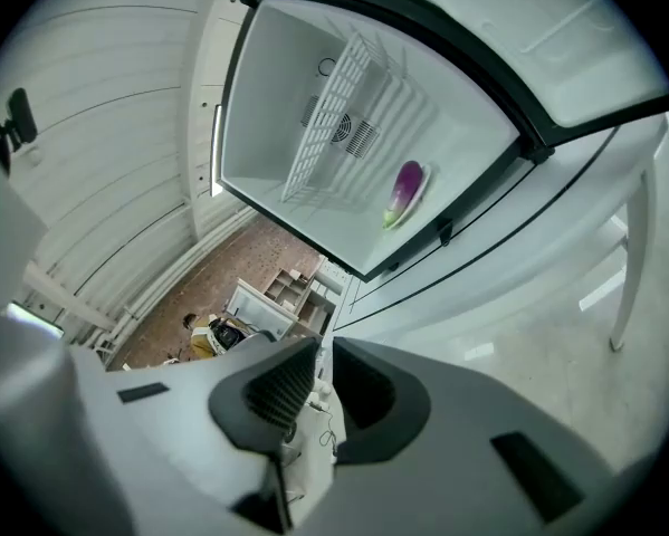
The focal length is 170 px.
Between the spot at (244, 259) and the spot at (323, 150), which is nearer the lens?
Comparing the spot at (323, 150) and the spot at (244, 259), the smaller distance from the camera belongs to the spot at (323, 150).
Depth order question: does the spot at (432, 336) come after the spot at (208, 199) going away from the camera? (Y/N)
N
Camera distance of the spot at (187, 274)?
Along the camera's viewing axis, the spot at (187, 274) is 237.2 centimeters out.
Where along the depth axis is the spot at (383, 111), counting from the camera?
The range from the camera to the spot at (383, 111) is 30.6 centimeters.
